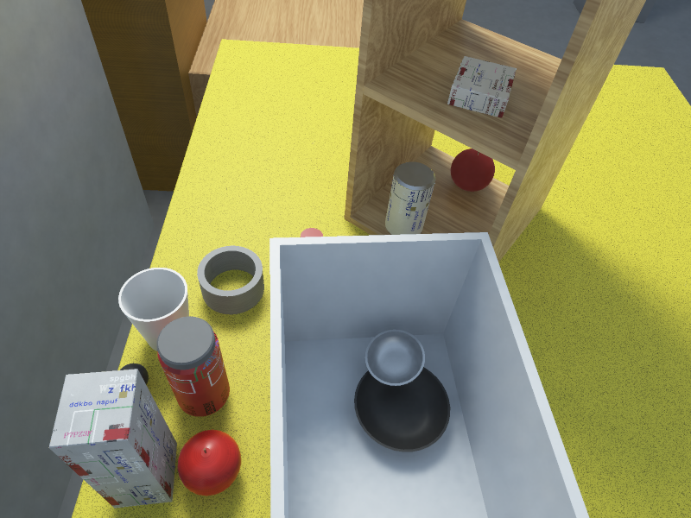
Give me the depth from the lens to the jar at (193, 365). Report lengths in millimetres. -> 579 mm
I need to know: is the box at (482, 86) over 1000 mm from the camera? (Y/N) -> N
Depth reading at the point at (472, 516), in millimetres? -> 623 mm
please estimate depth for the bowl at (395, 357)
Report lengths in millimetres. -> 715 mm
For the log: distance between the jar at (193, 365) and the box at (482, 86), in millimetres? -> 500 mm
